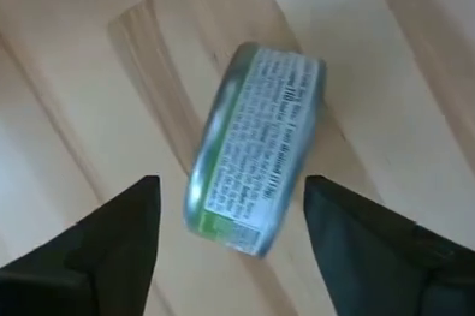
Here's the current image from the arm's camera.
Up or down from the gripper's aim in the wrist cam: how far to the green-labelled tin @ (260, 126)? I need it in centimeters. Number only. Use signs: + is up. Answer: 2
How far away from the viewer does the green-labelled tin sit? I need it in centimeters. Number only. Answer: 11
